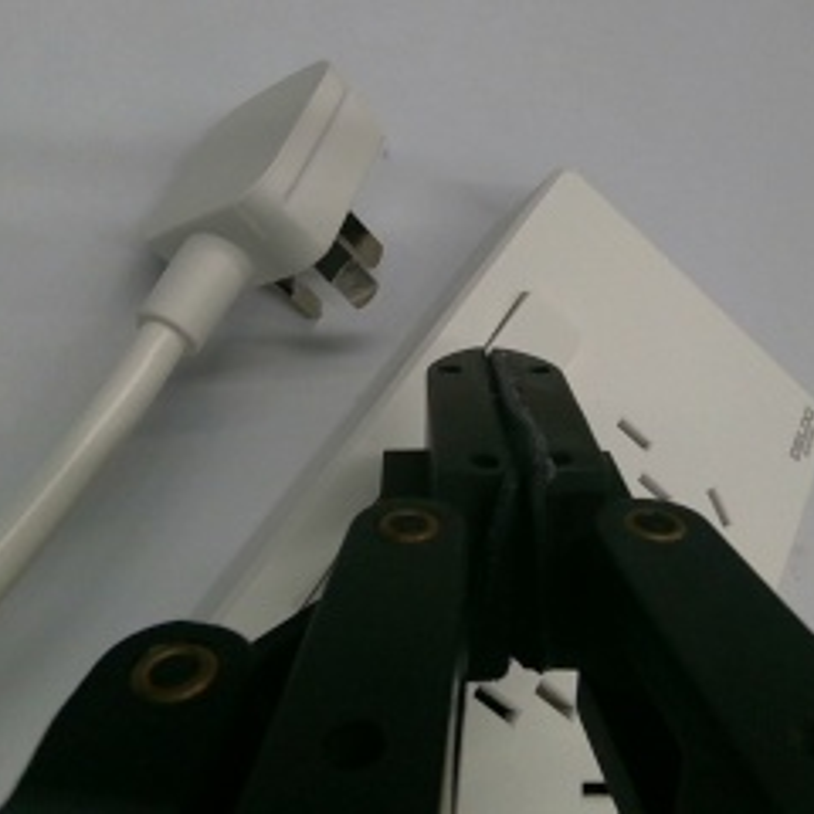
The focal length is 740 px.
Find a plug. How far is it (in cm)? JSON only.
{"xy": [259, 195], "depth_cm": 10.9}
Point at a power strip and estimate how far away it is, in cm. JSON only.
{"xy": [710, 425], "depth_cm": 14.8}
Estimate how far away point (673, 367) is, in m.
0.148
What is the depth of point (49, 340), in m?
0.125
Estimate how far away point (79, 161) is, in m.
0.136
